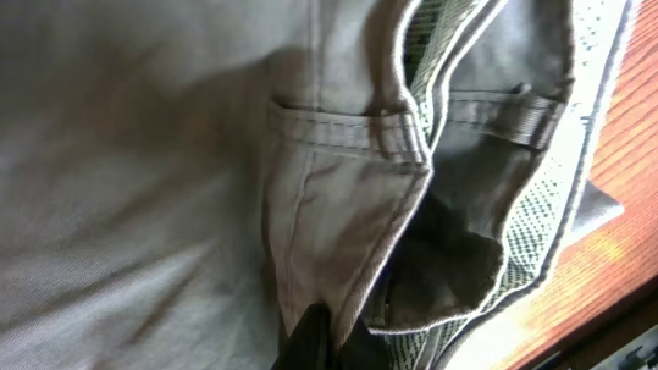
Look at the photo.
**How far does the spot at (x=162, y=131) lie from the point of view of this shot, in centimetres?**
Roughly 14 cm from the viewpoint.

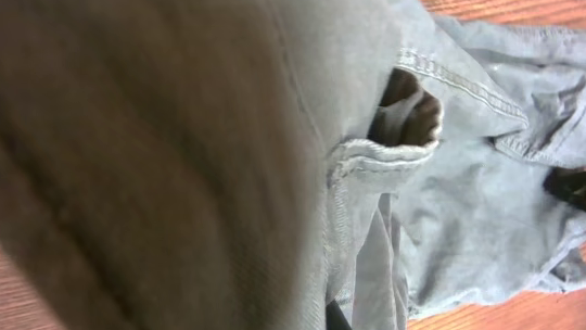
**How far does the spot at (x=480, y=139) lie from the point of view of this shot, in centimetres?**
Roughly 31 cm from the viewpoint.

